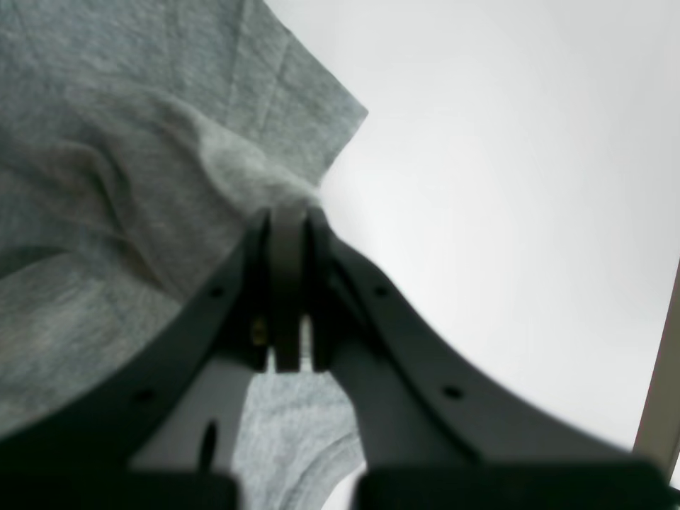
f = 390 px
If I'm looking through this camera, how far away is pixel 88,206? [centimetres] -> 14.1 centimeters, roughly.
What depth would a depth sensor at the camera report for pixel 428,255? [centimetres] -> About 27.7 centimeters from the camera.
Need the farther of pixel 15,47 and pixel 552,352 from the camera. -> Pixel 552,352 is the farther one.
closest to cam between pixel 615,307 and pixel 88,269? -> Should be pixel 88,269.
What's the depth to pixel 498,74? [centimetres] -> Its depth is about 28.6 centimeters.
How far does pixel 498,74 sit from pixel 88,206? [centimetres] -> Best guess: 27.6 centimeters.
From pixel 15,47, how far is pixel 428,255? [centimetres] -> Looks like 24.7 centimeters.
